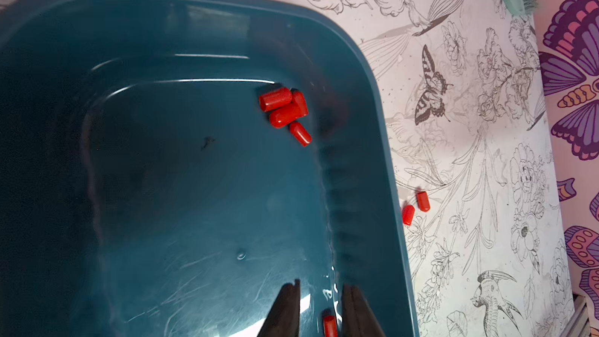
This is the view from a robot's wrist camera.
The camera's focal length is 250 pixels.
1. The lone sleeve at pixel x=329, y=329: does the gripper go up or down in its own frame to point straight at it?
It's down in the gripper's frame.
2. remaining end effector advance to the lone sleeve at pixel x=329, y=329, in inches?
Still 2.1 inches.
